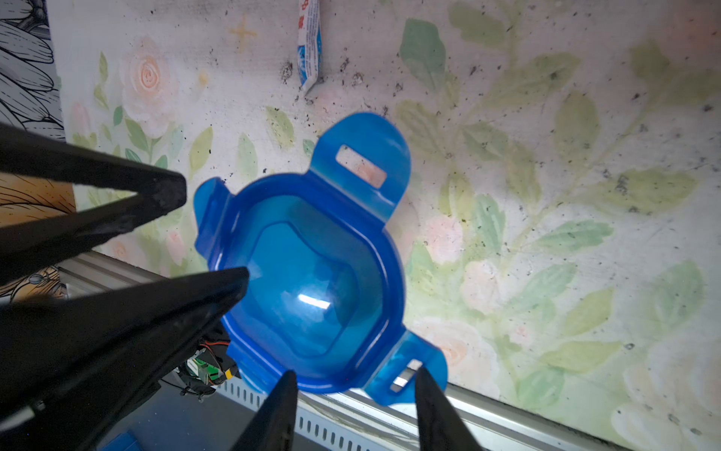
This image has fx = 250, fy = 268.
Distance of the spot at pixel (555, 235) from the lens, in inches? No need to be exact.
8 in from the camera.
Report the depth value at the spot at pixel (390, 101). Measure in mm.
It's about 213 mm away.
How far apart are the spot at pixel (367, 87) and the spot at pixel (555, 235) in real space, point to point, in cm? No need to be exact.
About 19 cm apart.
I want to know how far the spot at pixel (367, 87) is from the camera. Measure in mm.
216 mm or so.
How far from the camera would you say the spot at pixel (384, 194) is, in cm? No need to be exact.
Looks like 10 cm.
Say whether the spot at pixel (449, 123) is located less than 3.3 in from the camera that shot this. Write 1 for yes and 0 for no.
0
